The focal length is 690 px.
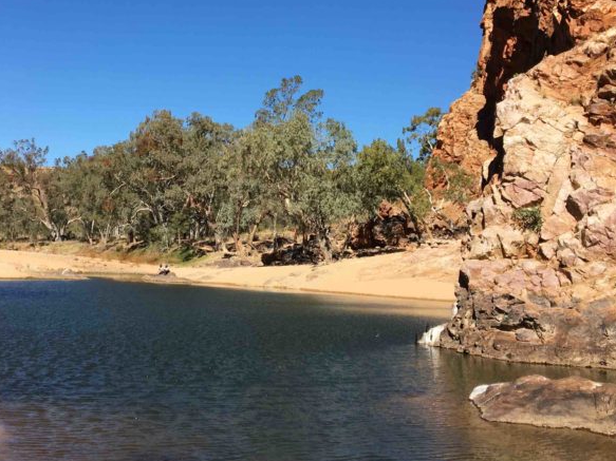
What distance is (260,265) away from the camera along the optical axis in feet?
254

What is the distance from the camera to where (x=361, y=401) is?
2113 cm

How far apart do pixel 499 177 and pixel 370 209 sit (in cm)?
4165

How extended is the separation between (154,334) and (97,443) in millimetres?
17663

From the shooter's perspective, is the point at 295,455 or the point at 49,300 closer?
the point at 295,455

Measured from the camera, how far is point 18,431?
15.8 m

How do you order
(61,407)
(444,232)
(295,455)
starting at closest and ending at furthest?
(295,455), (61,407), (444,232)

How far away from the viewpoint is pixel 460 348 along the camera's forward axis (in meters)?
30.7

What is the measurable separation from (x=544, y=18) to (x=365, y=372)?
89.1ft

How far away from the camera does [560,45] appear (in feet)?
129

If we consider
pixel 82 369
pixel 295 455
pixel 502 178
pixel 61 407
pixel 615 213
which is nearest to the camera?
pixel 295 455

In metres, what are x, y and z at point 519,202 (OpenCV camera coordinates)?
(9.71, -1.39, 32.77)

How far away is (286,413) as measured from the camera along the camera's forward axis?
19.3m

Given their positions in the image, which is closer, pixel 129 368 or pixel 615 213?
pixel 129 368

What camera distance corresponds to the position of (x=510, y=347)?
28.9 meters

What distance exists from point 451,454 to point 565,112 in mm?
22357

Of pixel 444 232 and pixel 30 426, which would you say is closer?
pixel 30 426

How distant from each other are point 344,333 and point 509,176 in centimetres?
1114

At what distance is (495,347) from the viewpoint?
29.3 meters

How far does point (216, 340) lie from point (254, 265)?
150 feet

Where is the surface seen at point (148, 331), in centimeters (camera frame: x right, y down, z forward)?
(-789, 496, 3384)

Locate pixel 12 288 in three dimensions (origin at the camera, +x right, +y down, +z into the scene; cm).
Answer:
(-2474, 485, 5619)

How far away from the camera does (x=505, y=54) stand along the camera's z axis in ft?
187
